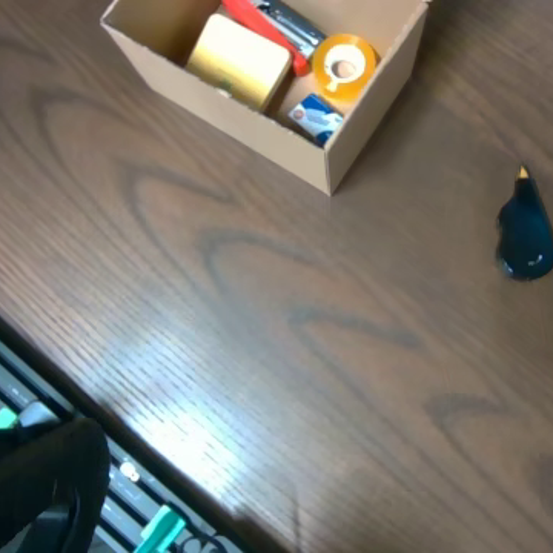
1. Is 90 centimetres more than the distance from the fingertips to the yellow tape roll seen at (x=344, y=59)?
Yes
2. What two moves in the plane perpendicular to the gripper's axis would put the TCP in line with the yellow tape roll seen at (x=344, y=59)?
Right: 0.3 centimetres and up: 6.2 centimetres
